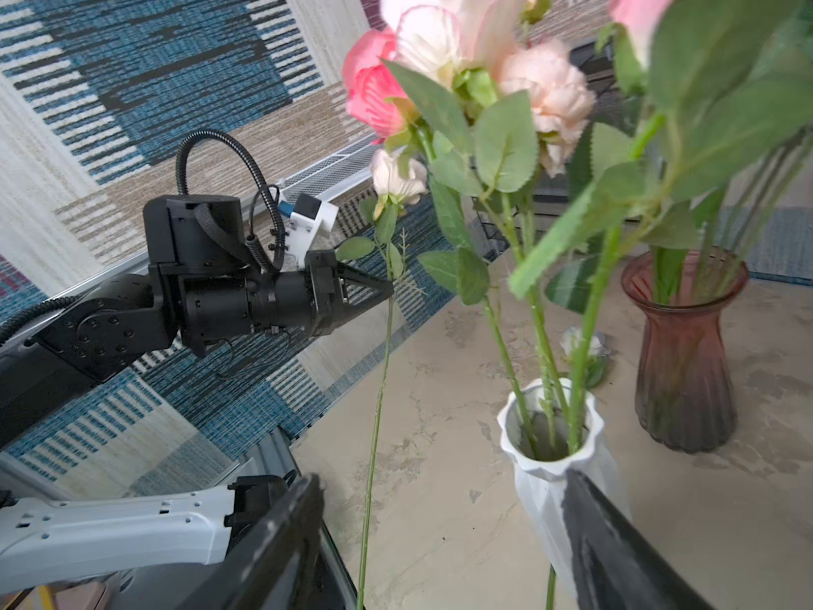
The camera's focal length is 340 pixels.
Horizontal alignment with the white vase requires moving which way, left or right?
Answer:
Right
